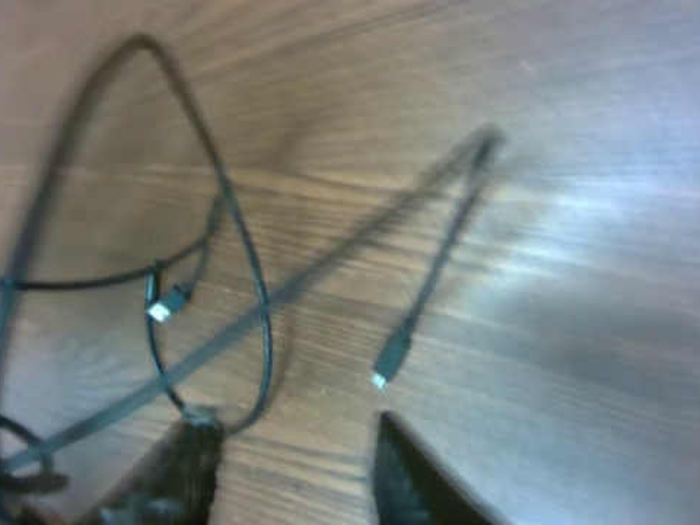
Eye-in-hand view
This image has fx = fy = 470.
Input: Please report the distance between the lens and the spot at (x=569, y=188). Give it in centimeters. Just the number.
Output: 22.4
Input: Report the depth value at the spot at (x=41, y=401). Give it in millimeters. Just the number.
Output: 455
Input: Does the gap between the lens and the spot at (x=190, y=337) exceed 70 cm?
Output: Nope
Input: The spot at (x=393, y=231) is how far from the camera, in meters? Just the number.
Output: 0.265
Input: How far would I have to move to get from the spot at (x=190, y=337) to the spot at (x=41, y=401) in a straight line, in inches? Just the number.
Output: 9.5
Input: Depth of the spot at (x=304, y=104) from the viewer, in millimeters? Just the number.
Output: 290
